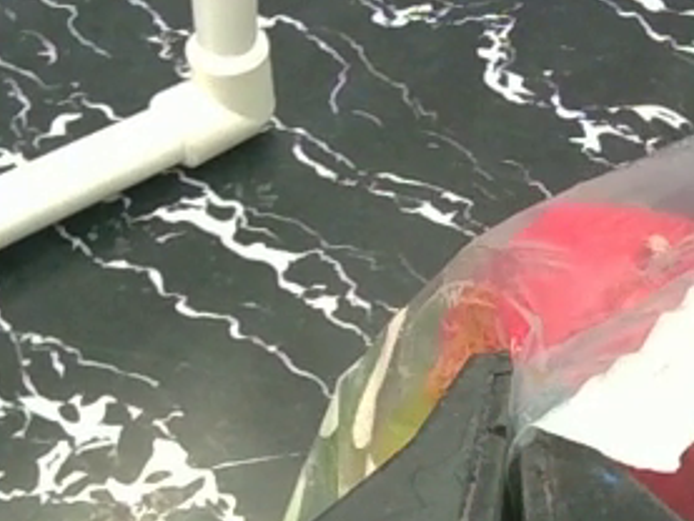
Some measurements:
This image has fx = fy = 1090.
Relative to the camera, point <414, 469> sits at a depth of 103 millimetres.
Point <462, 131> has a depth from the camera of 499 millimetres.
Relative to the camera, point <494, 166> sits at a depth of 486 millimetres.
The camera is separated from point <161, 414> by 410 millimetres.
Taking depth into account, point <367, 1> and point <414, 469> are 479 millimetres apart.
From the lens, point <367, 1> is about 557 millimetres away.
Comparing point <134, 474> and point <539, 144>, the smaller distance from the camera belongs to point <134, 474>.
